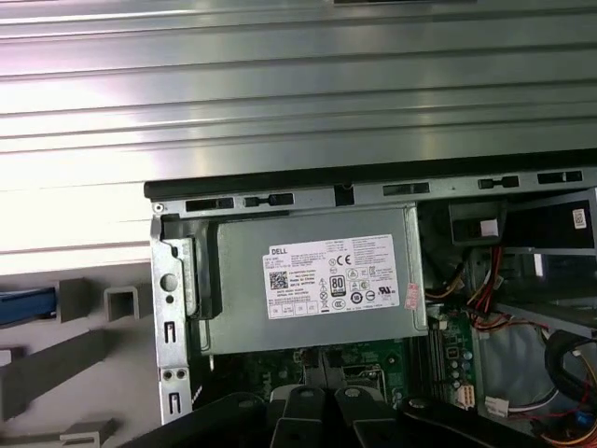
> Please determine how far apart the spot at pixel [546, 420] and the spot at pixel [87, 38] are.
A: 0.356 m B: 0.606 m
B
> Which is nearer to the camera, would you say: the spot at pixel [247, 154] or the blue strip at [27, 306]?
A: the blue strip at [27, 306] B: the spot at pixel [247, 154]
A
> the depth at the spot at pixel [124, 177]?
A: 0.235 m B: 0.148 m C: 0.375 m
C
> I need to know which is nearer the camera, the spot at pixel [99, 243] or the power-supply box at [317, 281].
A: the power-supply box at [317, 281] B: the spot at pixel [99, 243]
A
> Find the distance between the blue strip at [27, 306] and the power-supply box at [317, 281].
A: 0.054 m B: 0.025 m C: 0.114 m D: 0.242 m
D
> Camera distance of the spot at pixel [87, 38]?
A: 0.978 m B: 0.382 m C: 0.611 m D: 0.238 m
B
